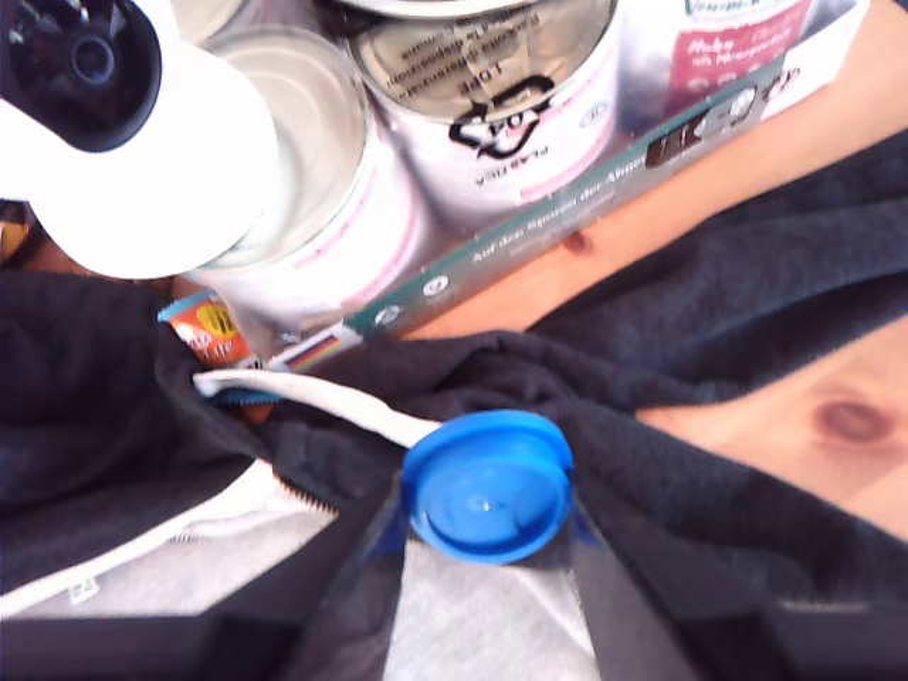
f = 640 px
Please report the distance between the lens and the capsule seen at x=487, y=484. Measure in metres. Reply in plain English.
Answer:
From the look of it, the capsule seen at x=487, y=484 is 0.113 metres from the camera.
To pick up the capsule seen at x=487, y=484, how wide is it across? Measure in metres. Reply in plain English.
Answer:
The real width of the capsule seen at x=487, y=484 is roughly 0.030 metres.
